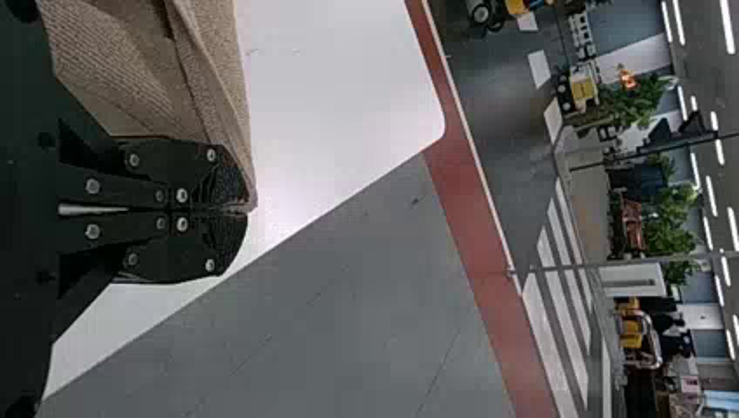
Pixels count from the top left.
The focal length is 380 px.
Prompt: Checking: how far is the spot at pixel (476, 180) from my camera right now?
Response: Approx. 304.9 cm

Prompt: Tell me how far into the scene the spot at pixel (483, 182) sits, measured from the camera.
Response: Approx. 316.4 cm

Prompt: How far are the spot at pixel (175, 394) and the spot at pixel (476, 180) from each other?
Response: Approx. 258.5 cm

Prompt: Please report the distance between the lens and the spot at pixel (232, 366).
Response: Approx. 107.1 cm

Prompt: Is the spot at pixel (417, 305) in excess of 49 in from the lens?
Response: Yes

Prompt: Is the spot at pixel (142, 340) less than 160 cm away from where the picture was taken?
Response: Yes

